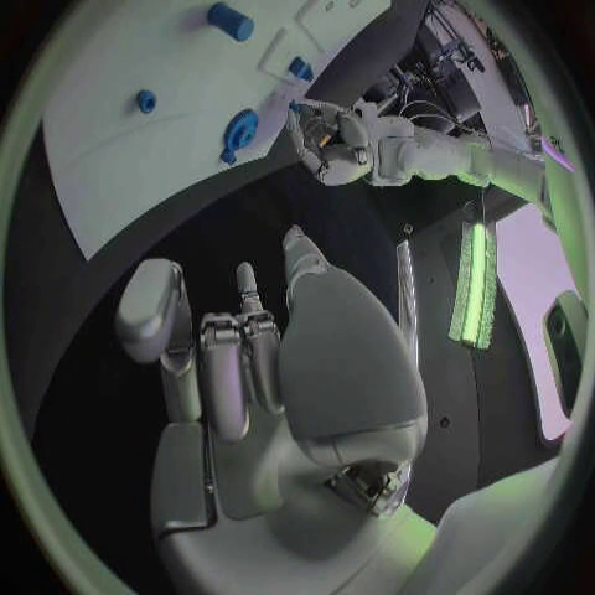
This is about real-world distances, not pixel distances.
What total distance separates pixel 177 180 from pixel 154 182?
42 millimetres

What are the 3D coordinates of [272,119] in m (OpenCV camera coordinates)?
(-0.039, -0.269, 0.246)

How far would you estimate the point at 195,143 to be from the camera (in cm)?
15.5

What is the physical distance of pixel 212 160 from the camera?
0.21 metres

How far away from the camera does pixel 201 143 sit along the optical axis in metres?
0.16

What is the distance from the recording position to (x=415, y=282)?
220.9 centimetres

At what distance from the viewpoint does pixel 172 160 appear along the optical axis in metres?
0.14

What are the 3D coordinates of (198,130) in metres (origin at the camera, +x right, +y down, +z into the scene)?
(-0.114, -0.162, 0.144)

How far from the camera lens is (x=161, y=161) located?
131 mm

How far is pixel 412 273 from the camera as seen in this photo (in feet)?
7.66

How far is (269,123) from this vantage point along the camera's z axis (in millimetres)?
252

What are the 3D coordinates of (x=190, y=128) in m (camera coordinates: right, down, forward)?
(-0.117, -0.154, 0.130)

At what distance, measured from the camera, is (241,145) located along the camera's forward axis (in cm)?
21.5
